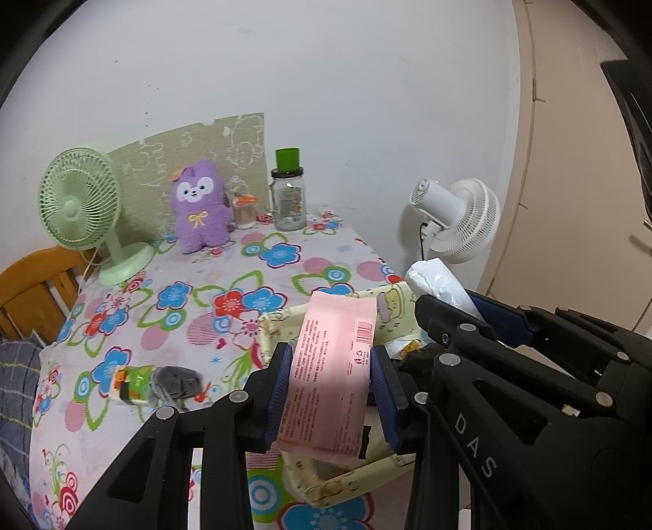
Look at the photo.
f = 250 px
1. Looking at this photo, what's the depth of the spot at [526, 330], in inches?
3.5
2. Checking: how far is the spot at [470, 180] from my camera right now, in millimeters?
641
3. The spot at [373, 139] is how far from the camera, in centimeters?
63.2
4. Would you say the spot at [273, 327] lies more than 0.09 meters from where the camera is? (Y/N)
Y
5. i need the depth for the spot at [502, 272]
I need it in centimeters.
103.0
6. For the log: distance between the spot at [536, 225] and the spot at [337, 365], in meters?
1.143
